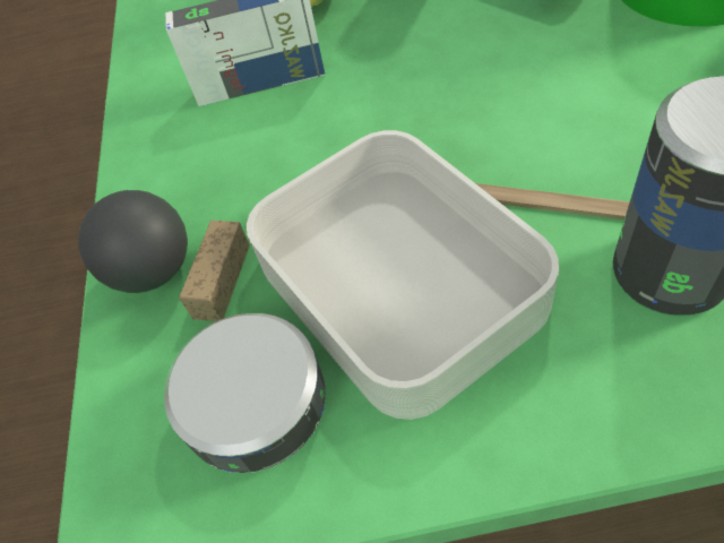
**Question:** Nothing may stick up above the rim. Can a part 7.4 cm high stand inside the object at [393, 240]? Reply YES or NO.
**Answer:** NO

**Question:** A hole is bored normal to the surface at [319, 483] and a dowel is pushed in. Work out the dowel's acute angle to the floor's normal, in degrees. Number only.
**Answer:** 0

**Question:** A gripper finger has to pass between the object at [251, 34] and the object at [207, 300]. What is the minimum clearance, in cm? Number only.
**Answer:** 15.6

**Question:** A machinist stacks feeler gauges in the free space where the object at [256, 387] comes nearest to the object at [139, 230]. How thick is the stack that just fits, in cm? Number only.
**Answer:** 5.5

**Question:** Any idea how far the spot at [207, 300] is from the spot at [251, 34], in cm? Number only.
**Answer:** 23.0

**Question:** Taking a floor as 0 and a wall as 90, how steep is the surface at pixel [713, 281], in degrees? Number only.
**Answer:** 90

